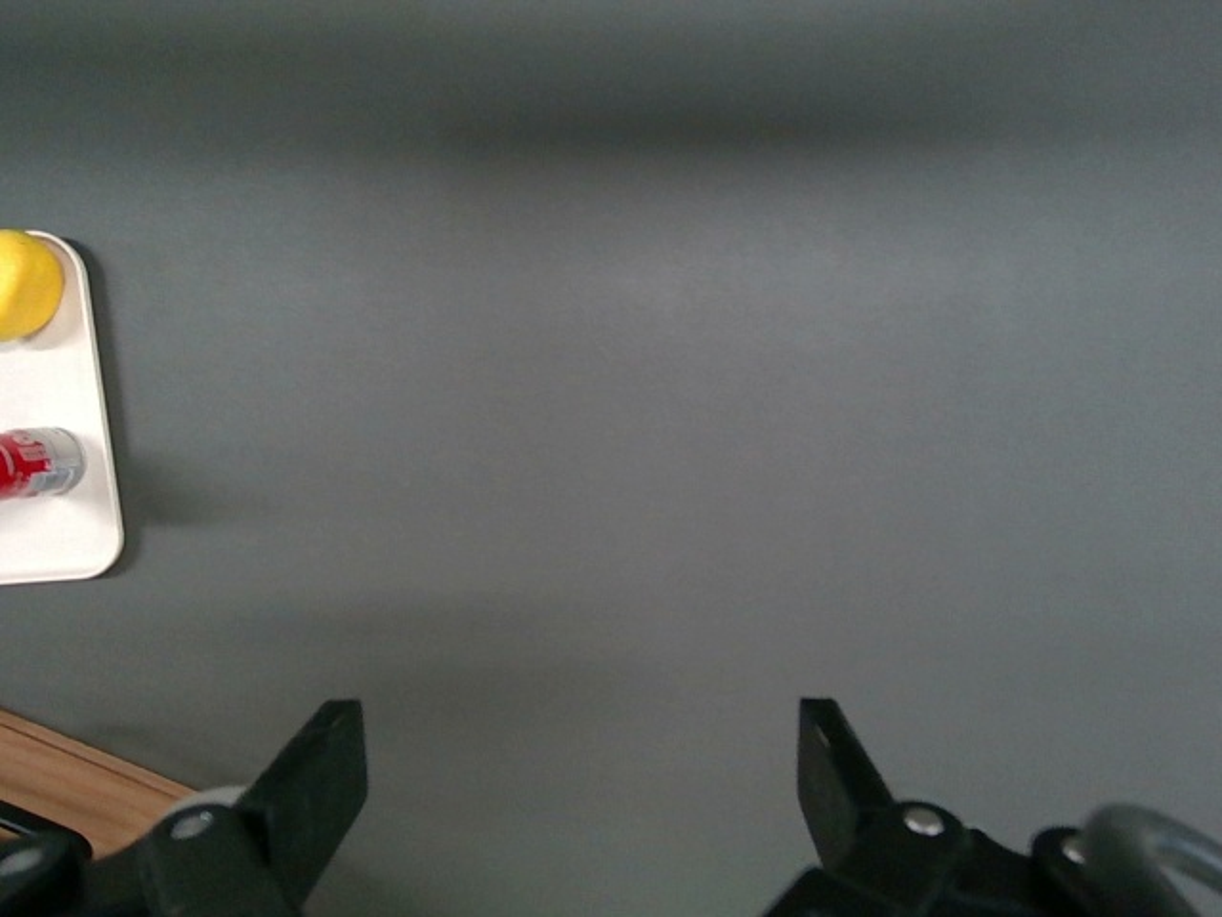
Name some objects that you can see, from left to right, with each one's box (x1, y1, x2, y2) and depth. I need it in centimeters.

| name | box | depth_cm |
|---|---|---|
| white tray | [0, 231, 124, 585] | 56.2 |
| yellow lemon | [0, 229, 65, 342] | 52.7 |
| red bottle | [0, 428, 84, 501] | 52.5 |
| brown wooden board | [0, 711, 193, 858] | 57.6 |

